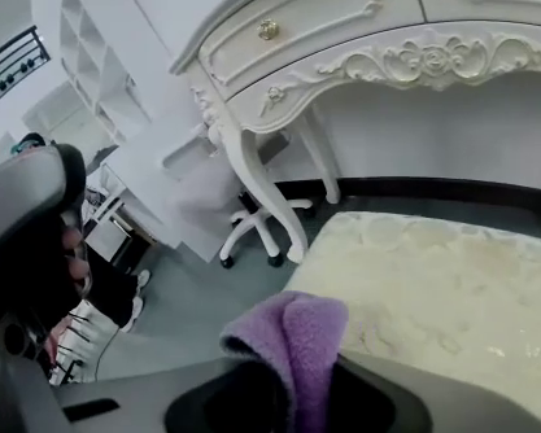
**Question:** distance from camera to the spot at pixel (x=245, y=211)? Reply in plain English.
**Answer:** The photo places the spot at pixel (x=245, y=211) at a depth of 42.4in.

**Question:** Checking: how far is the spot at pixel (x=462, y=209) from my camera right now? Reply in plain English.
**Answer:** The range from the camera to the spot at pixel (x=462, y=209) is 21.8in.

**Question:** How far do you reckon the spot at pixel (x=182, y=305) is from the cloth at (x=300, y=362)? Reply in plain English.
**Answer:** Measured point to point, the spot at pixel (x=182, y=305) and the cloth at (x=300, y=362) are 45.9in apart.

